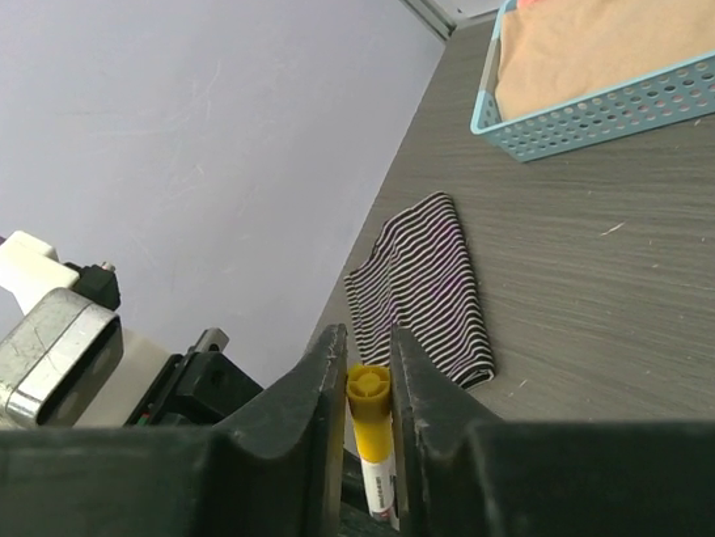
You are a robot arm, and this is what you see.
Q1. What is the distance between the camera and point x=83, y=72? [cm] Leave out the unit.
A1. 66.0

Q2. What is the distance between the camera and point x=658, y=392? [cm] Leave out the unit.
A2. 40.3

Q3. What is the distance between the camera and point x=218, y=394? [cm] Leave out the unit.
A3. 20.7

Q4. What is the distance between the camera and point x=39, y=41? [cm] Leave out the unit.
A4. 63.1

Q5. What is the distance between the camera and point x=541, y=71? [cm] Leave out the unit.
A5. 56.2

